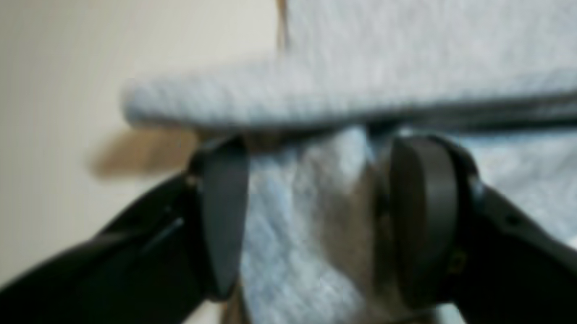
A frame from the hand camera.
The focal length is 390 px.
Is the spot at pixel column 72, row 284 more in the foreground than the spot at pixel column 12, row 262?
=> Yes
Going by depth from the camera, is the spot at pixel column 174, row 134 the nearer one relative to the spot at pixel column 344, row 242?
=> No
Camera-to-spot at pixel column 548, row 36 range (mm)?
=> Approx. 114 mm
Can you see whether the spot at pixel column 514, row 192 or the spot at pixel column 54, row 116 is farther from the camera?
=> The spot at pixel column 54, row 116
